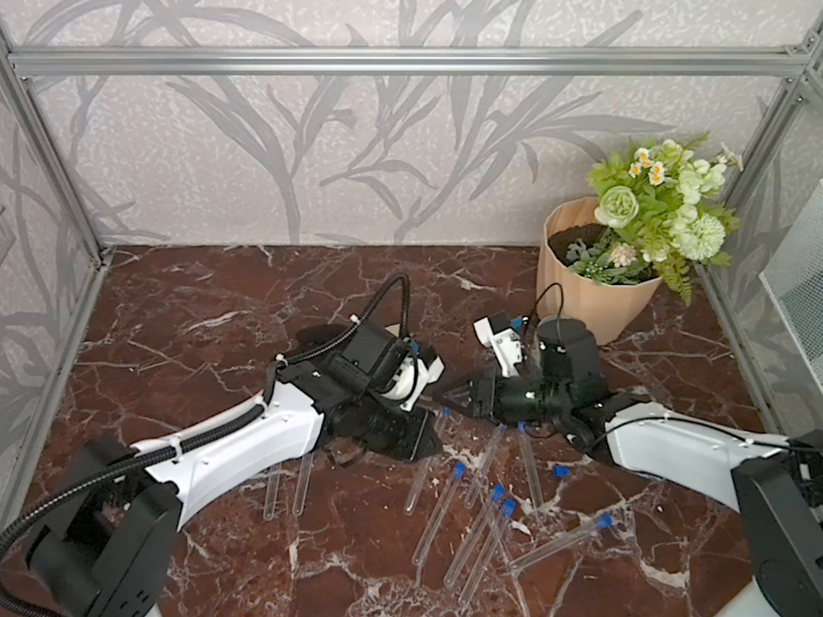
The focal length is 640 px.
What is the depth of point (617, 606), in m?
0.829
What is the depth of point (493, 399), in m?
0.785
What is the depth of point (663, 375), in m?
1.051
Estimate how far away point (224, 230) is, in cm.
124.4
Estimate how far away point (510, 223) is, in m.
1.240
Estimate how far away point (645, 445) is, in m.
0.622
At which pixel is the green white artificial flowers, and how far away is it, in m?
(649, 232), 0.882 m
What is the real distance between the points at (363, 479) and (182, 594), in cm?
28.3
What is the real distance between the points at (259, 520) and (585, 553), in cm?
44.8
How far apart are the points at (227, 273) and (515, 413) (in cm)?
64.1
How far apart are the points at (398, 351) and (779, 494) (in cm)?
36.7
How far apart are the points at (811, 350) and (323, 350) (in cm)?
62.3
